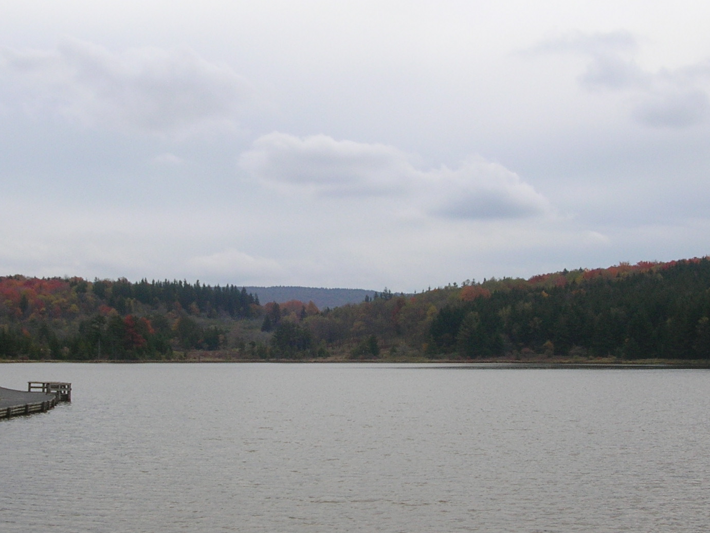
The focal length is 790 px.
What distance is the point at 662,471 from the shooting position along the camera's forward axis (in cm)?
3152

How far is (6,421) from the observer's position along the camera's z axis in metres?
48.4

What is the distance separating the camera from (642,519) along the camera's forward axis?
22.4 meters

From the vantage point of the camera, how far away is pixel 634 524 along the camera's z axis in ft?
71.3

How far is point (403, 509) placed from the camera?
76.0 ft
